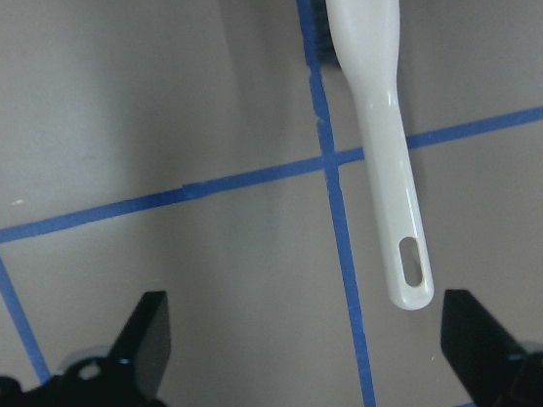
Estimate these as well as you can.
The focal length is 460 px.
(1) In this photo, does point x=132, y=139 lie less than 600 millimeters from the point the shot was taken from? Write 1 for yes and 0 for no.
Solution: 1
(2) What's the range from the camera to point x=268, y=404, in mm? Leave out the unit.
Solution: 379
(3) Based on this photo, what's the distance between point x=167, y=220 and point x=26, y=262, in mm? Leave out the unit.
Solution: 102
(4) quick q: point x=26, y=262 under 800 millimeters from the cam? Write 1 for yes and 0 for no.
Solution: 1
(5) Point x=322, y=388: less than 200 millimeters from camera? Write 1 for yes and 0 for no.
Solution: 0
